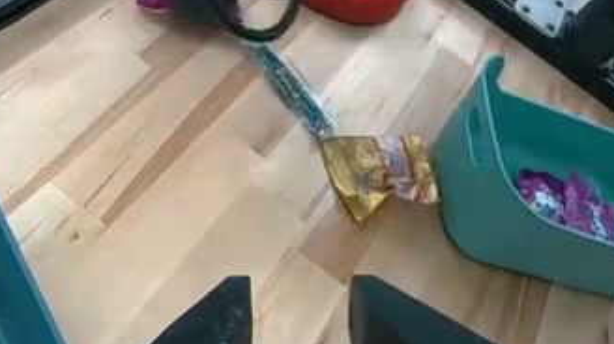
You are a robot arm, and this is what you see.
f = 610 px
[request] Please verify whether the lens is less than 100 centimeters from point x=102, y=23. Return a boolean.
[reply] true
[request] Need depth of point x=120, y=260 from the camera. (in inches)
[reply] 12.9 inches
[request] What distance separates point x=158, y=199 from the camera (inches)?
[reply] 14.2 inches
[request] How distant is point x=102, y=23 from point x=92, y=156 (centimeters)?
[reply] 11.3 centimeters
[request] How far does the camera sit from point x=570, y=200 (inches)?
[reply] 20.0 inches
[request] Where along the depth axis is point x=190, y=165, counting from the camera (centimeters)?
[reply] 38.3 centimeters
